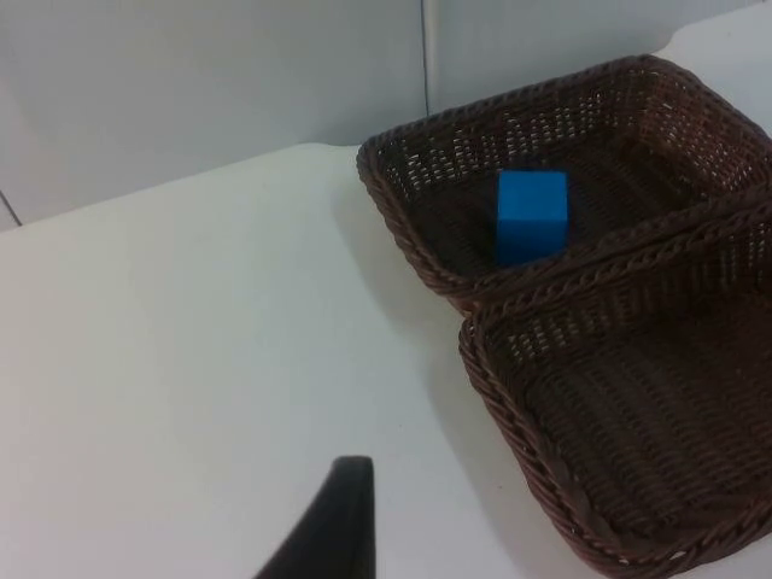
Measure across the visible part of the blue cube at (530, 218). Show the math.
Real size ≈ 4.9 cm
Opposite edges: (497, 218), (567, 218)
Size in pixels = 567 − 497 = 70 px
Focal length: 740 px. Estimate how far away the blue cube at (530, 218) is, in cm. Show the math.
Distance from the camera = focal length × real size / size in pixels = 740 × 4.9 / 70 = 51.8 cm
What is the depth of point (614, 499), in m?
0.443
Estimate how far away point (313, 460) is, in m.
0.491
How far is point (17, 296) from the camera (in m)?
0.612
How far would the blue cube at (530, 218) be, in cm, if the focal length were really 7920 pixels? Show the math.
Distance from the camera = focal length × real size / size in pixels = 7920 × 4.9 / 70 = 554.4 cm
